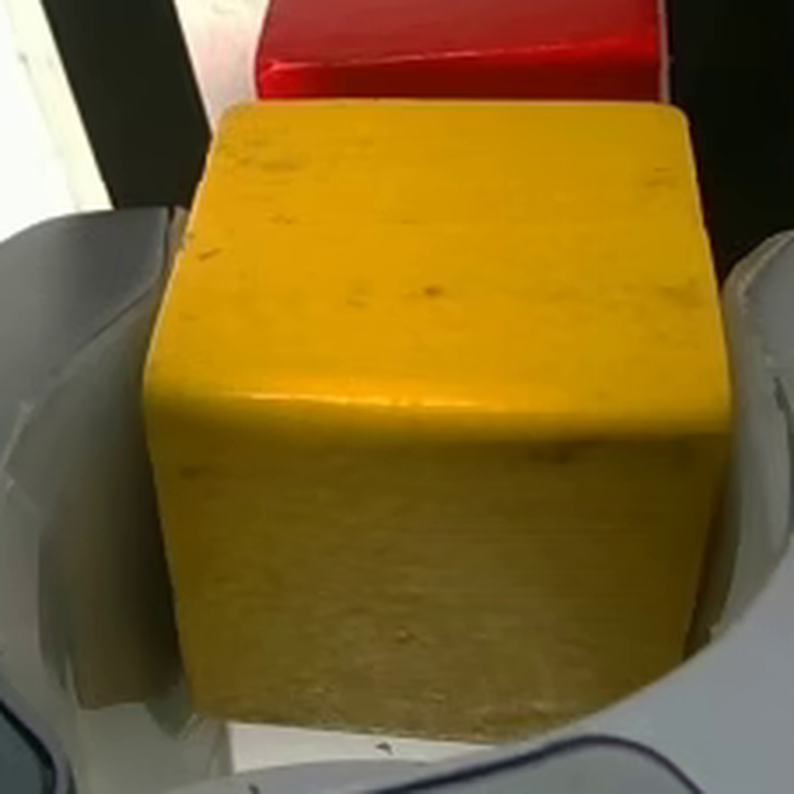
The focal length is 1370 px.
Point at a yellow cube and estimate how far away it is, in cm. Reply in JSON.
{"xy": [435, 376], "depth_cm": 9.4}
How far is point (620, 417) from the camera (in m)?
0.090
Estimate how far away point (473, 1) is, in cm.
14.1
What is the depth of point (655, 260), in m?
0.100
